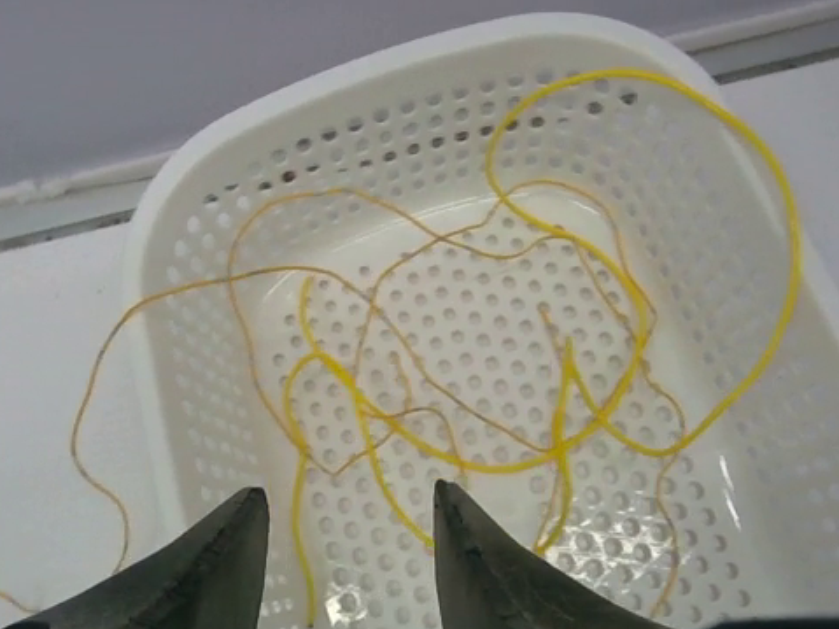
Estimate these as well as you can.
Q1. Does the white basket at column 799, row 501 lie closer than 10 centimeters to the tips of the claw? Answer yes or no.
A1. no

